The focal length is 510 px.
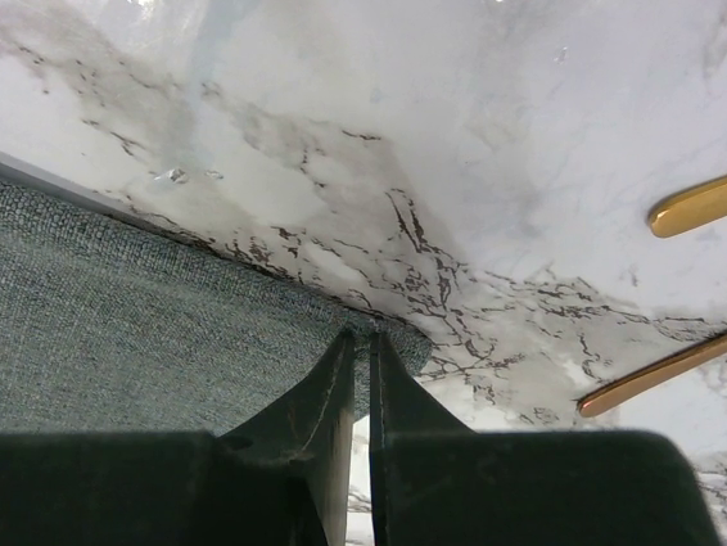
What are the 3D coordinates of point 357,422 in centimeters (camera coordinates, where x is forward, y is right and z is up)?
(18.7, -0.2, -5.5)

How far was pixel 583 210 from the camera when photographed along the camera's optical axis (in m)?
0.121

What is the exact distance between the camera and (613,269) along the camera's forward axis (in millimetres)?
134

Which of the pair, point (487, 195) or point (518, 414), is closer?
point (487, 195)

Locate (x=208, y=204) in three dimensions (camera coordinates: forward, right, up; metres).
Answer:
(0.120, -0.036, 0.016)

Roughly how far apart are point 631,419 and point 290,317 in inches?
5.43

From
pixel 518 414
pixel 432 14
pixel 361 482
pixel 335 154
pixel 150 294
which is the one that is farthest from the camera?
pixel 361 482

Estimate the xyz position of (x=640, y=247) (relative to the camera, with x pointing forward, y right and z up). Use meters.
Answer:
(0.129, 0.073, 0.007)

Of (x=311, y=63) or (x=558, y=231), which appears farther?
(x=558, y=231)

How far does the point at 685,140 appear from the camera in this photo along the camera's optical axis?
108mm

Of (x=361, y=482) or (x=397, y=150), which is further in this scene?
(x=361, y=482)

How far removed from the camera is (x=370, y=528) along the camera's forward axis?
26.3cm

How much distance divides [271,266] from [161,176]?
3.5cm

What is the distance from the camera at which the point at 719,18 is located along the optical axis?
90mm

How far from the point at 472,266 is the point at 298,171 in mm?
52

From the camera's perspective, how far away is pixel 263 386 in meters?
0.168

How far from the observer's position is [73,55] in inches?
3.81

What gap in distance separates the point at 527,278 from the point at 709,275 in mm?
52

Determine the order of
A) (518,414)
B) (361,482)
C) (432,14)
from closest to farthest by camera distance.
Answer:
(432,14), (518,414), (361,482)

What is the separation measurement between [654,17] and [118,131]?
10.8 centimetres

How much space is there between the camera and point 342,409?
11.4cm

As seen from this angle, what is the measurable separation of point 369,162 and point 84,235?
0.237 feet

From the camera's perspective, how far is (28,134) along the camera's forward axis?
10.8 centimetres
